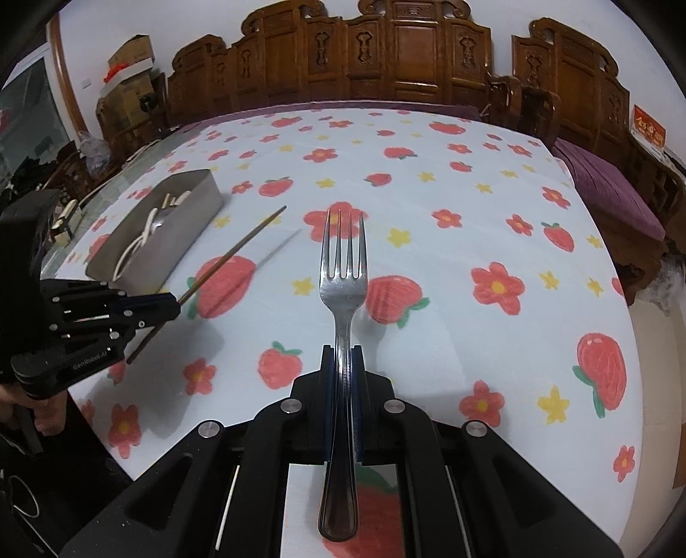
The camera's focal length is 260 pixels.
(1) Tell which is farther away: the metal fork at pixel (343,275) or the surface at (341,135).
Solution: The surface at (341,135) lies farther out.
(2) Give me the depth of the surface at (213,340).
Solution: I'd say 0.207 meters.
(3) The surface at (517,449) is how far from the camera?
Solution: It's 0.127 meters away.
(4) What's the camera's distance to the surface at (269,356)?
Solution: The surface at (269,356) sits about 0.194 meters away.
